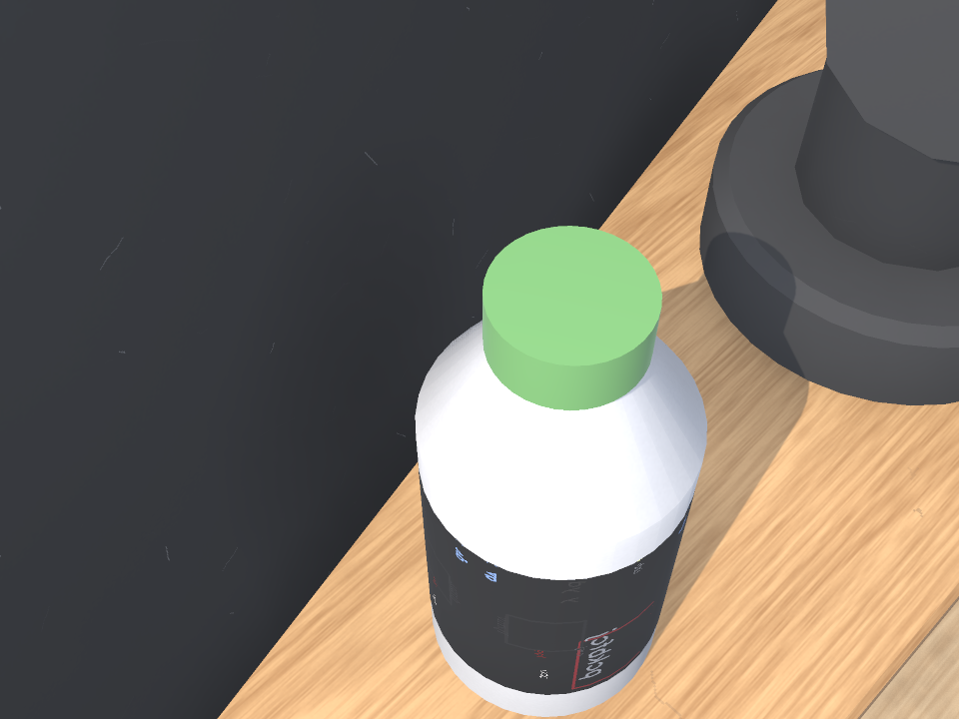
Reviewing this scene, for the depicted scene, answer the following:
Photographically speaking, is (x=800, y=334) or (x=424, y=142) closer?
(x=424, y=142)

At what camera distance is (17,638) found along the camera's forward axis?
19.8 cm

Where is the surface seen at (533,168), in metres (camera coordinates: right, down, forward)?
(0.014, -0.048, 0.305)

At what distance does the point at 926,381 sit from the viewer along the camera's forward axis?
324 mm

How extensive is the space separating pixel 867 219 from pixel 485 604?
0.151m

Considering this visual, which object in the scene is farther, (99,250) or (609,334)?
(609,334)

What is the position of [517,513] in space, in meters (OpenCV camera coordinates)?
(0.007, 0.028, 0.215)

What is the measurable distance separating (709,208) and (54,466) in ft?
0.723

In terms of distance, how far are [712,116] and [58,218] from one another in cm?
28.8

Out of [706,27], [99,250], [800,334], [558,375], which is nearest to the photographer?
[99,250]

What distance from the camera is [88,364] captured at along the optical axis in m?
0.181

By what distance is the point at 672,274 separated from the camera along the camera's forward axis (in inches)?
14.44

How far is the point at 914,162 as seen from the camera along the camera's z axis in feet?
0.967

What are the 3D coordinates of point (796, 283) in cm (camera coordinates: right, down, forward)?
(8.4, -2.0, 32.1)

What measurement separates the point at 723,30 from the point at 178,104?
26.8 cm

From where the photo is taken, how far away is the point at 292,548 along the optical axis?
28.0 cm

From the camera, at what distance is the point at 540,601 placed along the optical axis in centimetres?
23.5

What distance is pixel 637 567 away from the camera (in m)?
0.231

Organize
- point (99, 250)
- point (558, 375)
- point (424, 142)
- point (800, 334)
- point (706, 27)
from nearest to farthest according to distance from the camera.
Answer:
point (99, 250), point (558, 375), point (424, 142), point (800, 334), point (706, 27)

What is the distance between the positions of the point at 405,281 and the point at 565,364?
8.3 cm

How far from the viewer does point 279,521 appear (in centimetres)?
26.7

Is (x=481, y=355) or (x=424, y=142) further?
(x=424, y=142)

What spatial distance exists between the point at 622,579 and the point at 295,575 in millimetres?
92
